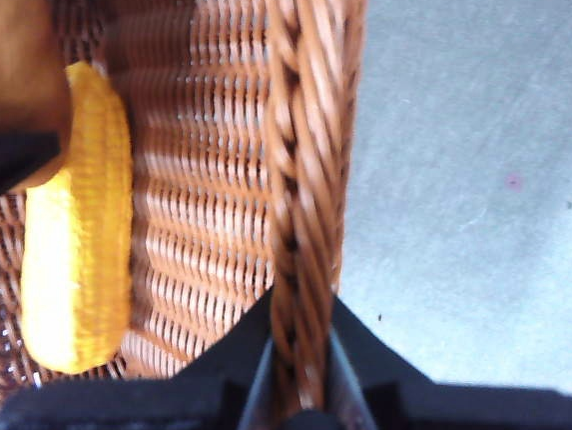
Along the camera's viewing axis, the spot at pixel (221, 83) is 0.179 metres out.
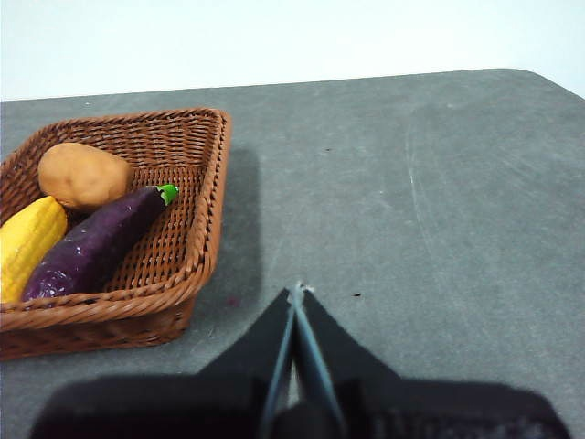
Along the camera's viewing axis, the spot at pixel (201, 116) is 0.439 metres out.
